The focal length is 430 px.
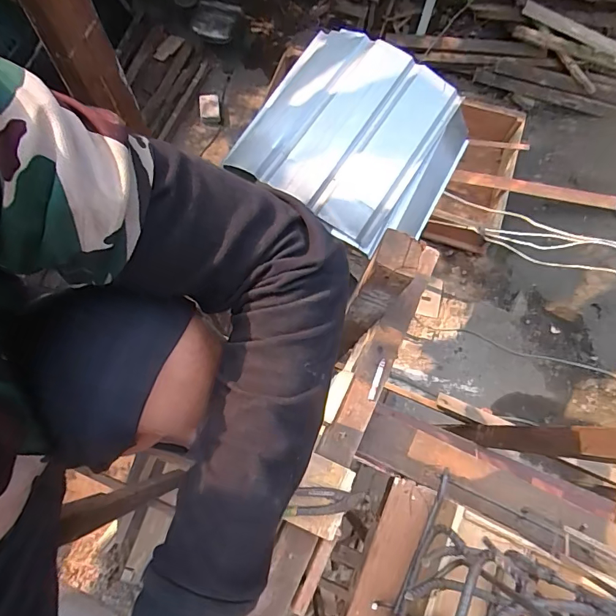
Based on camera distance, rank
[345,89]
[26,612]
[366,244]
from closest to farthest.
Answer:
[26,612] → [366,244] → [345,89]

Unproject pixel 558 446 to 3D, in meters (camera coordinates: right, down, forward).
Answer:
(0.633, 0.350, 1.084)

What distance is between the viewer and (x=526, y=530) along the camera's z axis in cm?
67.3

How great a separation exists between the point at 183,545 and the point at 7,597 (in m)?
0.340

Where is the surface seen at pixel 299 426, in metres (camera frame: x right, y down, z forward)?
(-0.005, 0.068, 0.245)

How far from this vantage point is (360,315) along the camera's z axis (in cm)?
73.1

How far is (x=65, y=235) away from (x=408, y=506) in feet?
2.267

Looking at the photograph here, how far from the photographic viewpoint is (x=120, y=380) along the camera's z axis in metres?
0.248

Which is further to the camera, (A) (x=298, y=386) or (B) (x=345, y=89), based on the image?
(B) (x=345, y=89)

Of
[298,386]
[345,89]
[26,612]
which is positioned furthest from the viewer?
[345,89]

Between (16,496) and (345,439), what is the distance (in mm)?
458

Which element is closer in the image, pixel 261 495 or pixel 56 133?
pixel 56 133

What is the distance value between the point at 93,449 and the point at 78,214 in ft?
0.564

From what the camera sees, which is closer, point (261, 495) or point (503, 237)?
point (261, 495)

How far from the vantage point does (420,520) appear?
2.313ft

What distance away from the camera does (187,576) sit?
0.204 meters

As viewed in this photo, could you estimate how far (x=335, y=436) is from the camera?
0.660 meters

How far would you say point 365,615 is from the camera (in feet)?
2.196

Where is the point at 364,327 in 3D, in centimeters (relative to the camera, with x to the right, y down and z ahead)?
(10.4, 3.6, 78.9)

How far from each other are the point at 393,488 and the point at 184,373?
58.4cm

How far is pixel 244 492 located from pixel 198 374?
0.078m

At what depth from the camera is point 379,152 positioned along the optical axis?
1891mm

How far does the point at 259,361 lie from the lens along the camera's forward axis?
0.820 feet
